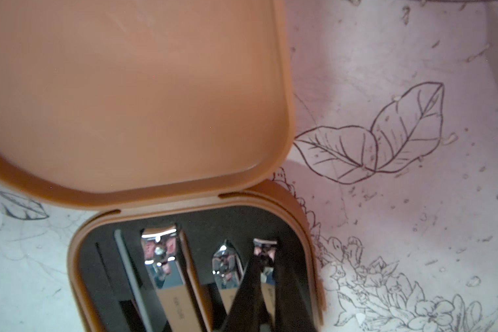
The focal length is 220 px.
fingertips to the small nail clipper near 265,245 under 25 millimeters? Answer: Yes.
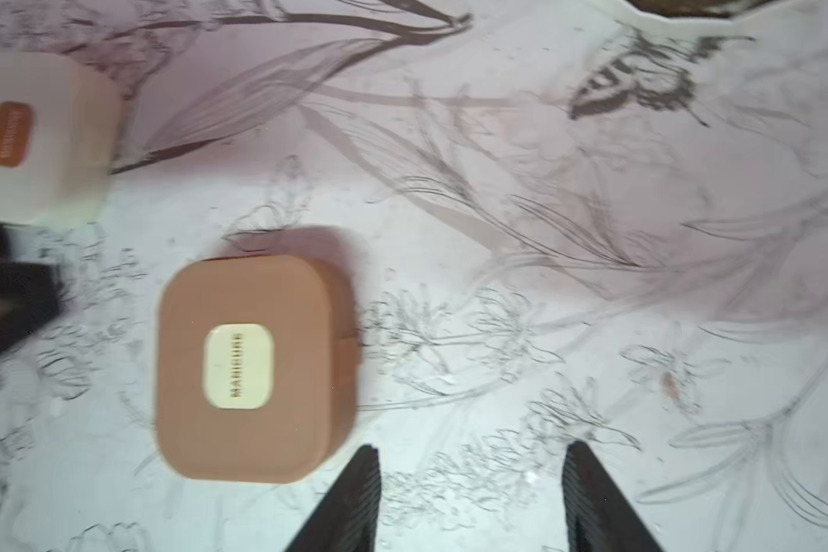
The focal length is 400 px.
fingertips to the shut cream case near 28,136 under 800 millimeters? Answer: Yes.
